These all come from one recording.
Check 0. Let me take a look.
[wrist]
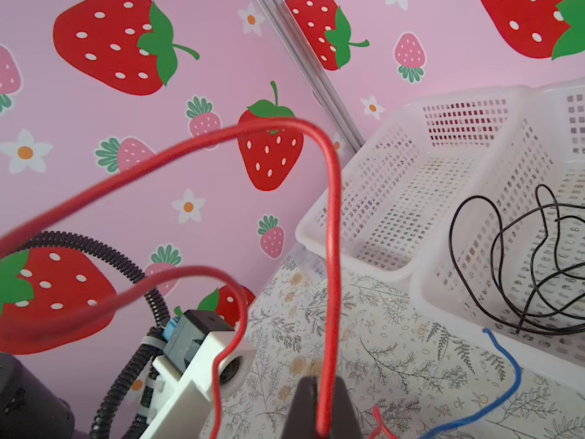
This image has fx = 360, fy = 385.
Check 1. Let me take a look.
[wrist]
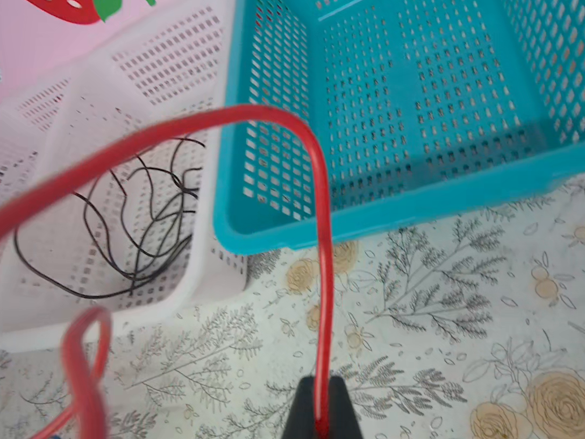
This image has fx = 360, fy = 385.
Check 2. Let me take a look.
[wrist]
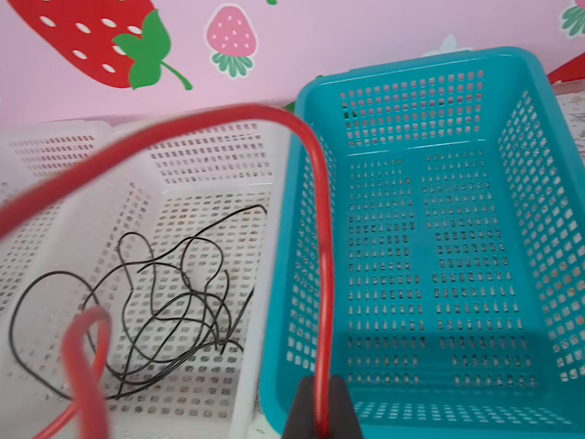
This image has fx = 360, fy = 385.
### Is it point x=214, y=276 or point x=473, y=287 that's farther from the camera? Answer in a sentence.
Point x=214, y=276 is the more distant one.

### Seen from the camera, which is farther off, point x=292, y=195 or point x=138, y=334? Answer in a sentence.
Point x=138, y=334 is the more distant one.

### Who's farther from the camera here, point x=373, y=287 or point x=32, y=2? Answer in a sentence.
That would be point x=32, y=2.

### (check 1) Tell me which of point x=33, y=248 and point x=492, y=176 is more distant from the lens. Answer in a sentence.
That would be point x=33, y=248.

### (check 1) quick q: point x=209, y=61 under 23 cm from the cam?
no

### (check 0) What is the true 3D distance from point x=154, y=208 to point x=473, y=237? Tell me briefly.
About 54.3 cm.

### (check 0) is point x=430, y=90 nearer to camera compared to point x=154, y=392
no

